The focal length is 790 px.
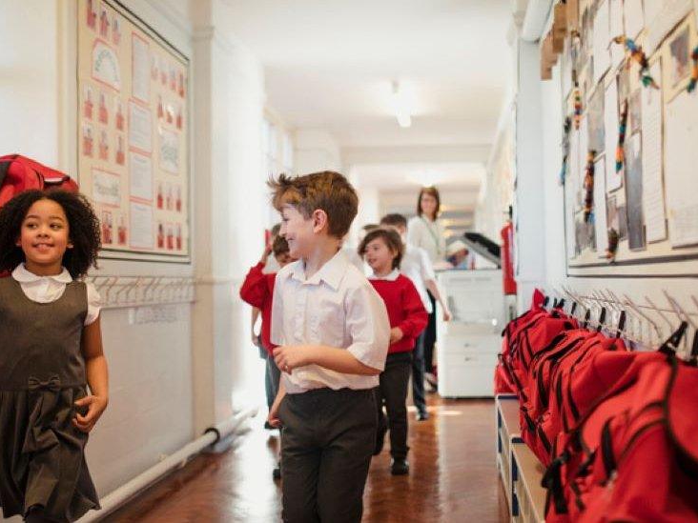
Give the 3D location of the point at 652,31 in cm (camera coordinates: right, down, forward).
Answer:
(69, -52, 179)

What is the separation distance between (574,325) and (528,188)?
175 cm

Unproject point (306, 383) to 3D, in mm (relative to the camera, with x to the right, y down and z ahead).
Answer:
(-110, 316, 2058)

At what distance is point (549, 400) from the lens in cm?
192

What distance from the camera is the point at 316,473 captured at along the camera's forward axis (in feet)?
6.87

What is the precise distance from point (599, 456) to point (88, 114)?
2.77 m

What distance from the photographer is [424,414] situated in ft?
17.7

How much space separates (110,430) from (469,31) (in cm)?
378

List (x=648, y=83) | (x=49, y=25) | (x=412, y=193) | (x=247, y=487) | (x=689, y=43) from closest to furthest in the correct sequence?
(x=689, y=43), (x=648, y=83), (x=49, y=25), (x=247, y=487), (x=412, y=193)

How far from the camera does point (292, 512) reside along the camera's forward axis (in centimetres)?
205

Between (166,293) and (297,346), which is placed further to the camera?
(166,293)

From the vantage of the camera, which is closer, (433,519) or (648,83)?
(648,83)

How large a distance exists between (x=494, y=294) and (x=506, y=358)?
11.9 feet

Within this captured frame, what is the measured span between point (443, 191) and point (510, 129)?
10.0 metres

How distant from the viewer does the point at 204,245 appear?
15.5 feet

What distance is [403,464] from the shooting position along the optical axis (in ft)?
12.8

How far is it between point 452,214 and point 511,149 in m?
16.1

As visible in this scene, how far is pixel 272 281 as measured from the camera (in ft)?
12.0

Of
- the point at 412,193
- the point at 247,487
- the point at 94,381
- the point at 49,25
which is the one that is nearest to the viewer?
the point at 94,381

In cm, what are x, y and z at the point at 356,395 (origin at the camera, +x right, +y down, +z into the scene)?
(2, 35, 210)

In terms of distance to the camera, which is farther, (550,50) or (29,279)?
(550,50)

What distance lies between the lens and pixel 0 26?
305 cm

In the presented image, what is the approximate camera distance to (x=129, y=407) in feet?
12.0
